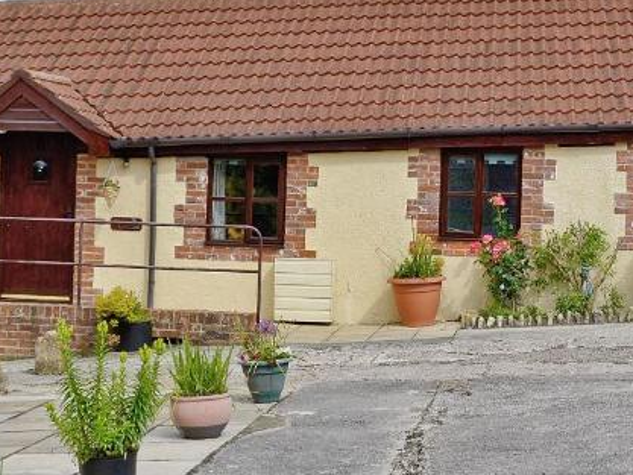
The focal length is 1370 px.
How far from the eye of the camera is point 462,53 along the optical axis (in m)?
19.9

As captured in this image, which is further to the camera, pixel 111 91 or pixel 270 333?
pixel 111 91

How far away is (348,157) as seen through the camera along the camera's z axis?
18.6m

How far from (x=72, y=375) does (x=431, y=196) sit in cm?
999

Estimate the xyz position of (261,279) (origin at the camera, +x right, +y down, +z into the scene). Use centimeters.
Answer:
(-74, 57, 1871)

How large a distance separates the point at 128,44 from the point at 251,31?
1960mm

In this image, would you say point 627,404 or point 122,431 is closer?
point 122,431

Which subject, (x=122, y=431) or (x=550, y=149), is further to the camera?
(x=550, y=149)

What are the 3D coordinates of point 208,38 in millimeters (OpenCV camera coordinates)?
(-1685, -3107, 21236)

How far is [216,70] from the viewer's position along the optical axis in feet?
66.6

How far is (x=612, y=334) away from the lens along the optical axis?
52.0ft

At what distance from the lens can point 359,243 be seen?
18564mm

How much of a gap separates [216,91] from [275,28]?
6.59 feet

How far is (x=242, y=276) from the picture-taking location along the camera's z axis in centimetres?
1897

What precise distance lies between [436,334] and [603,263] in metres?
2.65

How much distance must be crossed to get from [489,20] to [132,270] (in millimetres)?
6599

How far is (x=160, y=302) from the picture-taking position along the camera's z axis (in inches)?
754

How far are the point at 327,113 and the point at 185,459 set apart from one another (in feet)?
31.1

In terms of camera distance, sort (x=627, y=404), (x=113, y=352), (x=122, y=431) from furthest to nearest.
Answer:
(x=113, y=352) > (x=627, y=404) > (x=122, y=431)

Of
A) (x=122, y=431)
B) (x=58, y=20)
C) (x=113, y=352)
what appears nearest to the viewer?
(x=122, y=431)

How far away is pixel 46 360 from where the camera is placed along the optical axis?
15521 mm

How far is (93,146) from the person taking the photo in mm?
18932

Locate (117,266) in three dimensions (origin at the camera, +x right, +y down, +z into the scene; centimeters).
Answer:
(-274, 39, 1903)
